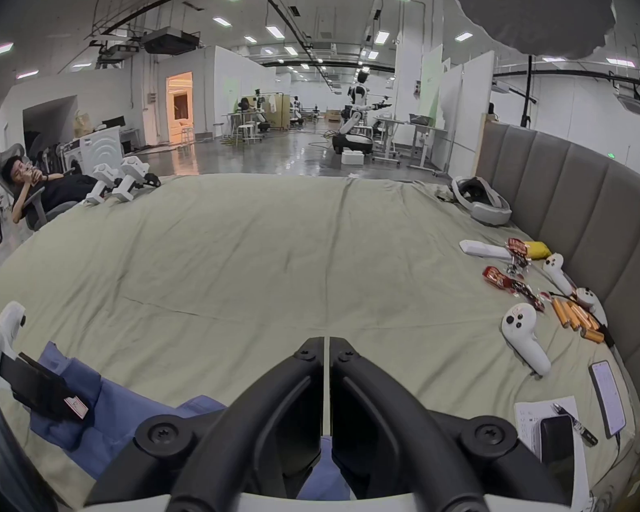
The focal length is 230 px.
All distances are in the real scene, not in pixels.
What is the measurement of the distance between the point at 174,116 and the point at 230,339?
814.5 cm

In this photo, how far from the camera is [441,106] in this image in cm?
285.8

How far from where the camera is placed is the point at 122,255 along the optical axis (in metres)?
0.422

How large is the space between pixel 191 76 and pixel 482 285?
806.4cm

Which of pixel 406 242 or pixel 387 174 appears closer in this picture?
pixel 406 242

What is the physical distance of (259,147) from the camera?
4528 mm

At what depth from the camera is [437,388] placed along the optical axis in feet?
0.781

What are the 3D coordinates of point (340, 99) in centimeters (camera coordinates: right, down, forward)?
(55.2, -447.3, 561.5)

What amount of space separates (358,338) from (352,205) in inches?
18.18

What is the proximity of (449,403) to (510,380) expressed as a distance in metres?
0.114

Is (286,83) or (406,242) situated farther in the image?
(286,83)

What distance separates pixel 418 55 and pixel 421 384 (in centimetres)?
647.4

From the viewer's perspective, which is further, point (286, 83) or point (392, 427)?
point (286, 83)

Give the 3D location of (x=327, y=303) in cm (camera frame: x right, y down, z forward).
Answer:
(1.2, 7.4, 36.0)

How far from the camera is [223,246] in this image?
0.475 m

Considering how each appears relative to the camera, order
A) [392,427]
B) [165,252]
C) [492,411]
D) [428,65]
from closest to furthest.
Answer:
[392,427] < [492,411] < [165,252] < [428,65]

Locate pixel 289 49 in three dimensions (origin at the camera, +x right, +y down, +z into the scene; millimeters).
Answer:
(-972, -6179, 5084)

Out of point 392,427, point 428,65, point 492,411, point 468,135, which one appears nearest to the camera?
point 392,427

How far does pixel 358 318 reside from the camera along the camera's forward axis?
33.5 centimetres

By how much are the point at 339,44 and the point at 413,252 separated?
7804mm

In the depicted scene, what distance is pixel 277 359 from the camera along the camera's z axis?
0.274 meters

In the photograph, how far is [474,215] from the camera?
63.0 centimetres

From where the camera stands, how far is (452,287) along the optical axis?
1.279ft
